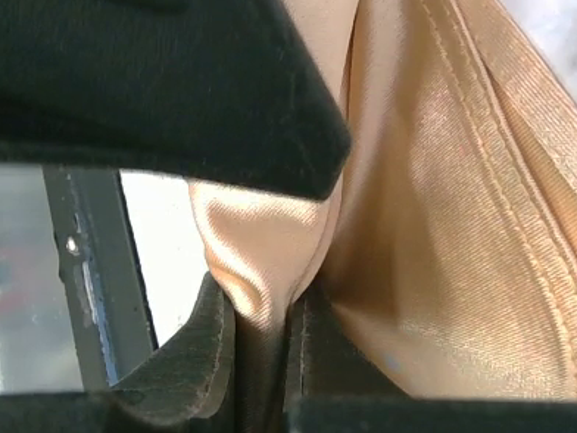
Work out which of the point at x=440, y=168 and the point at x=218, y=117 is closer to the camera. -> point at x=218, y=117
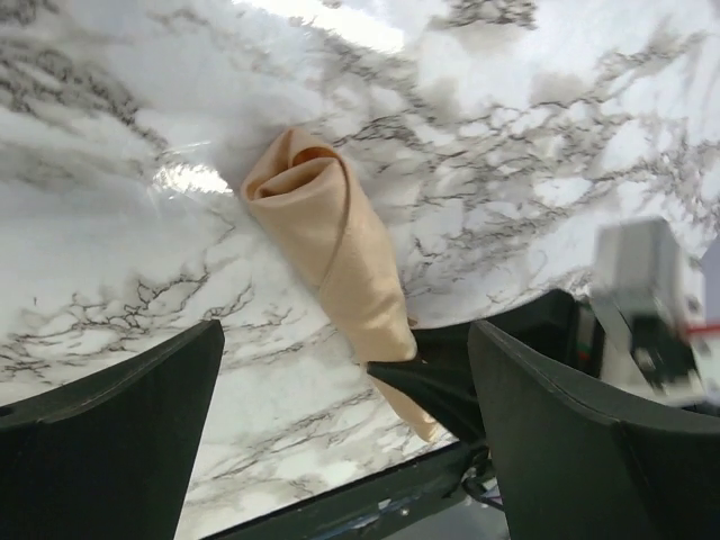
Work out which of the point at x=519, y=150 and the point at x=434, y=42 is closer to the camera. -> point at x=434, y=42
